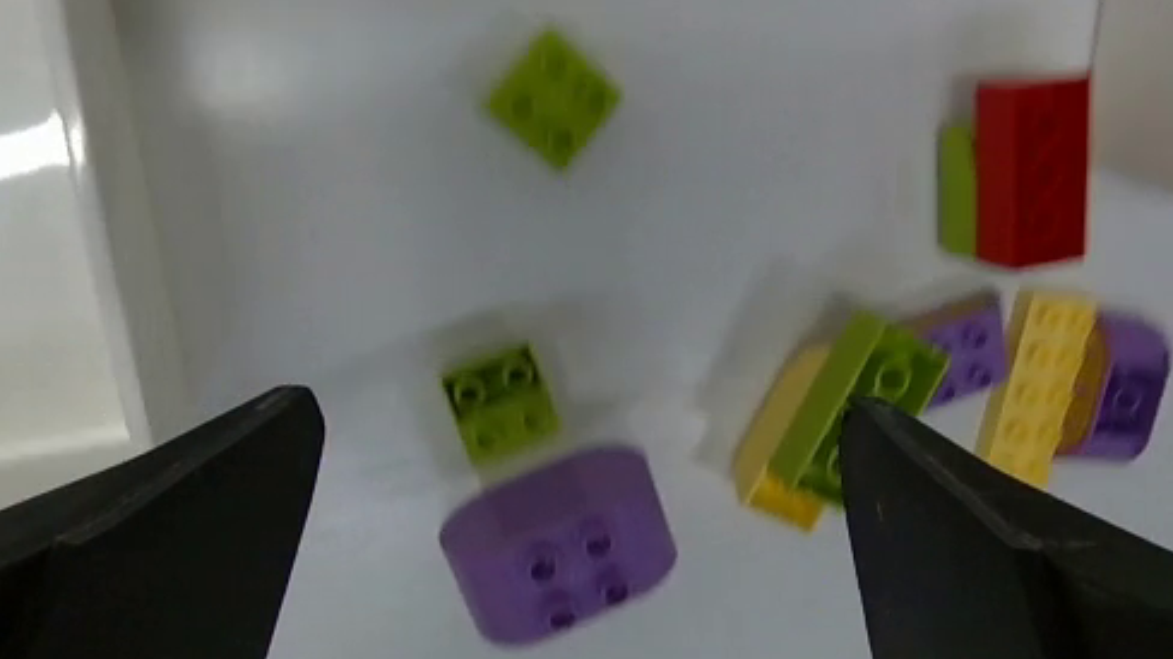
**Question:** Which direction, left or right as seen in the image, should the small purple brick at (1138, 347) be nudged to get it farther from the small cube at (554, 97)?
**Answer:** right

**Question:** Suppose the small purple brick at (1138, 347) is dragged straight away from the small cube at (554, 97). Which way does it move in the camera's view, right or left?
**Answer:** right

